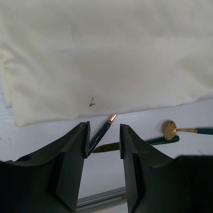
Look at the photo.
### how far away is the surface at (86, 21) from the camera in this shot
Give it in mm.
244 millimeters, roughly.

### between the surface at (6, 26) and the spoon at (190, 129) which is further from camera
The more distant is the spoon at (190, 129).

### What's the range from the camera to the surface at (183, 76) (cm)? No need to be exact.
Approximately 33 centimeters.

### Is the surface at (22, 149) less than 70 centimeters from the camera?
Yep.

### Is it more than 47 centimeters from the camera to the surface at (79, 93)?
Nope.

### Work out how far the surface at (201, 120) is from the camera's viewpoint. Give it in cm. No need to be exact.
Looks like 39 centimeters.

